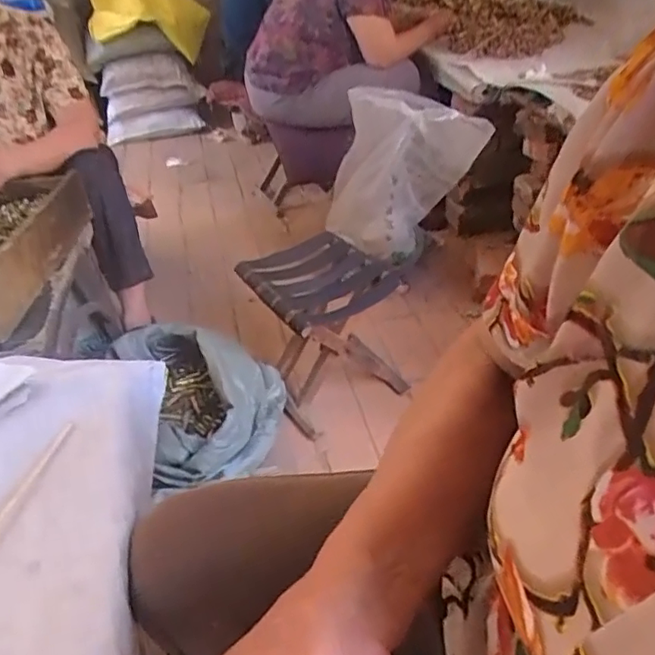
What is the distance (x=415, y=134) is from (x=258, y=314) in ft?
1.868

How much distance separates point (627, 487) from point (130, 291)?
135.1 centimetres

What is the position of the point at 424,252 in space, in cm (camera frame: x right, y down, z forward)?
(28.1, -21.7, 170.7)

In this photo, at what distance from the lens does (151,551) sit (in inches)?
15.79

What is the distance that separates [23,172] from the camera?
1.158m

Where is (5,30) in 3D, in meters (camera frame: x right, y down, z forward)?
(-0.637, -0.588, 1.164)

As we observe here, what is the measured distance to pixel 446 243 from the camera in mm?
1769

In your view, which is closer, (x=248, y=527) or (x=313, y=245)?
(x=248, y=527)

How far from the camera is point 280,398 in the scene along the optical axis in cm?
125.5

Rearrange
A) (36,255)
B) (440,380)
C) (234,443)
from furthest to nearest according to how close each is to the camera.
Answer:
(234,443)
(36,255)
(440,380)

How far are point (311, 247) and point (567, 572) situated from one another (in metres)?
1.129

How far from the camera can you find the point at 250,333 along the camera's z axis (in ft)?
4.690

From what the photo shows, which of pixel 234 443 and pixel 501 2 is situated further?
pixel 501 2

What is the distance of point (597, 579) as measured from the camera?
199 mm

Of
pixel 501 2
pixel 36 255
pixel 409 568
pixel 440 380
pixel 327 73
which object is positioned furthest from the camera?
pixel 501 2

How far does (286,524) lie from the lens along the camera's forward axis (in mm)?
418

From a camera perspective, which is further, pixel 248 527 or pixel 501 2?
pixel 501 2

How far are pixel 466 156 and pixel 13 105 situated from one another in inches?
39.76

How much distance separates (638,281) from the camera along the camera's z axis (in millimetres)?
215

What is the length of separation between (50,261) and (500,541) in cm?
98.0

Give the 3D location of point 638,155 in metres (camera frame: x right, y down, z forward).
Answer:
(0.125, -0.069, 0.236)

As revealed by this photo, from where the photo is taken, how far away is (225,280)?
5.539 feet

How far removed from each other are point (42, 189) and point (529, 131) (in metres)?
1.083
